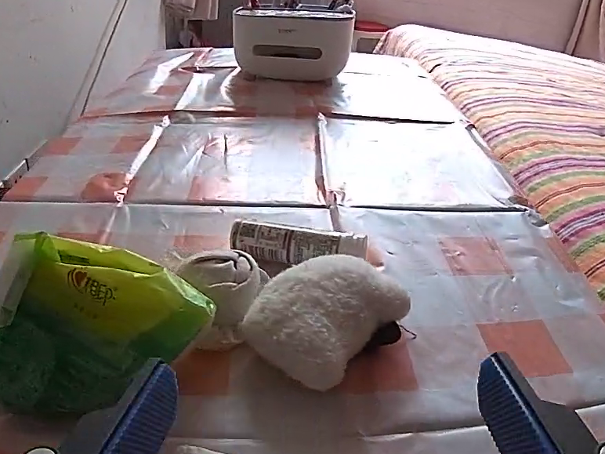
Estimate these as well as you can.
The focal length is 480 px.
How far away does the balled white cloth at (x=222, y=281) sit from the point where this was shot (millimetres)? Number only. 294
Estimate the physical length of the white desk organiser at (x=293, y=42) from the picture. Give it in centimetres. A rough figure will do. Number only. 20
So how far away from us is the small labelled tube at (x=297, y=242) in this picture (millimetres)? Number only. 356
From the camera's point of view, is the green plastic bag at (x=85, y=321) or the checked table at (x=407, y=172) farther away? checked table
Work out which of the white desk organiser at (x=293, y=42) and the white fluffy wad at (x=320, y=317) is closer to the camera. white fluffy wad
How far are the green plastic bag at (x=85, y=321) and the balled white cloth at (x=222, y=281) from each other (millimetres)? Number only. 90
